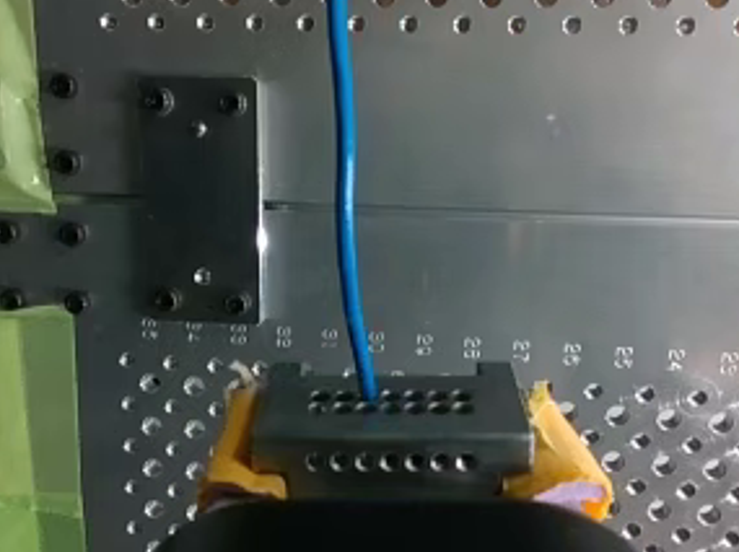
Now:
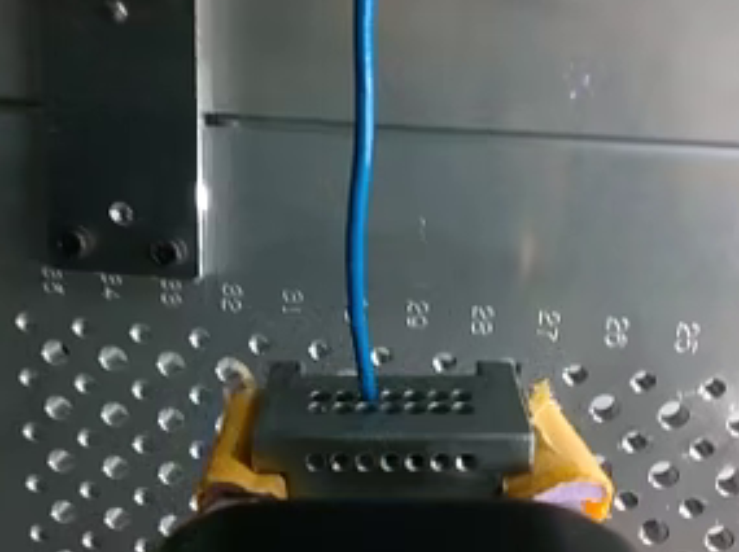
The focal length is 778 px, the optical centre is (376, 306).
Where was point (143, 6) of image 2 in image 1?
[219, 126]
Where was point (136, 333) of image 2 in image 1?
[211, 366]
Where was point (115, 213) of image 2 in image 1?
[197, 276]
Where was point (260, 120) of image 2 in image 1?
[305, 205]
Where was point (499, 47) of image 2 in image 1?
[478, 149]
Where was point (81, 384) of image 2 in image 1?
[169, 407]
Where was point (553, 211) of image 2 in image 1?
[524, 265]
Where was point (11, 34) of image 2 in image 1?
[119, 148]
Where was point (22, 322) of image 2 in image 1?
[124, 360]
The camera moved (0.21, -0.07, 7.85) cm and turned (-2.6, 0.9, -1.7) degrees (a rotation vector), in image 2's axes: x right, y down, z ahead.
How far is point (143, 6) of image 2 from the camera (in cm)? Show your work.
Same point in image 1: (219, 126)
Lens distortion: small
With the camera's turn undone = (219, 126) rotated by (2.6, -0.9, 1.7) degrees = (210, 83)
Shift in y = 83 − 6 = 77 px
Pixels from centre = 83 − 306 = -223 px
Depth = (focal length × move down − pixels from centre × move ahead) / shift = (778 × (-0.07) − (-223) × 7.85) / 77 = (-54.46 − (-1750.55)) / 77 = 1696.09 / 77 = 22.0 cm
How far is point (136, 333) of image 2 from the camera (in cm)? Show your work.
Same point in image 1: (211, 366)
Lens distortion: small
With the camera's turn undone = (211, 366) rotated by (2.6, -0.9, 1.7) degrees = (197, 326)
Shift in x = 197 − 136 = 61 px
Pixels from centre = 197 − 376 = -179 px
Depth = (focal length × move right − pixels from centre × move ahead) / shift = (778 × 0.21 − (-179) × 7.85) / 61 = (163.38 − (-1405.15)) / 61 = 1568.53 / 61 = 25.7 cm
